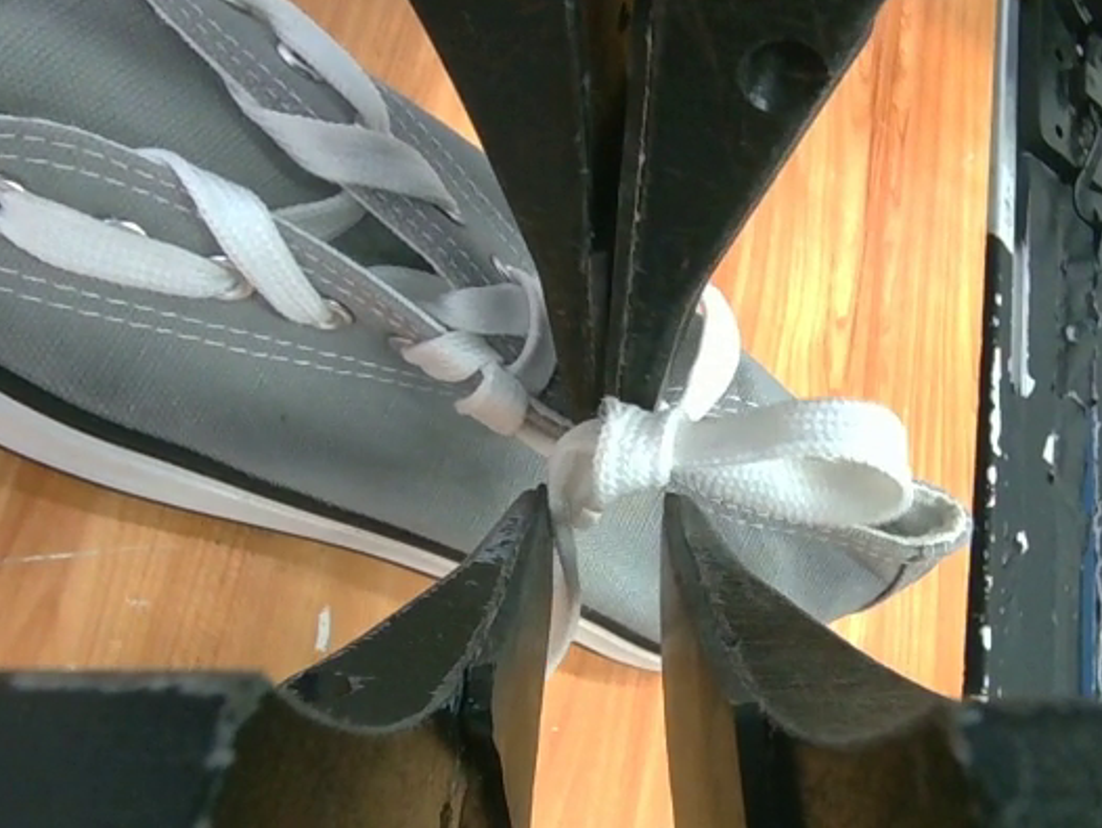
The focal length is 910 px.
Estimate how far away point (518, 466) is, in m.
0.181
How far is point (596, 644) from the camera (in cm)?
20.1
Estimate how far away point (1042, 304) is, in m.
0.370
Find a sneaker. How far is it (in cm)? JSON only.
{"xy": [91, 212], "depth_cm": 13.4}
